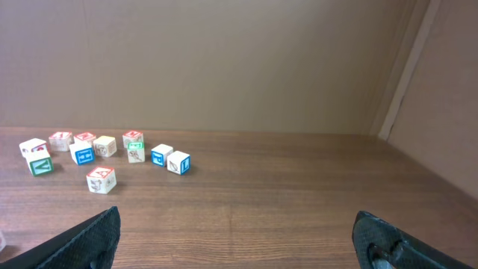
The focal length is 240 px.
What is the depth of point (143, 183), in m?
0.412
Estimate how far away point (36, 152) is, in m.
0.411
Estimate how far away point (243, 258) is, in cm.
29.6
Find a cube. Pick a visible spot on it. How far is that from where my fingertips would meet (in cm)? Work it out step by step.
Where the fingertips would meet: at (236, 222), depth ≈ 9.5 cm
Cube: at (100, 178), depth ≈ 37.0 cm
Forward = object depth - fingertip depth = 37.0 - 9.5 = 27.5 cm
Right of the fingertips ≈ -20.9 cm
Down from the fingertips ≈ 3.4 cm
Straight-line distance = √(forward² + right² + down²) = √(27.5² + (-20.9)² + 3.4²) = 34.7 cm
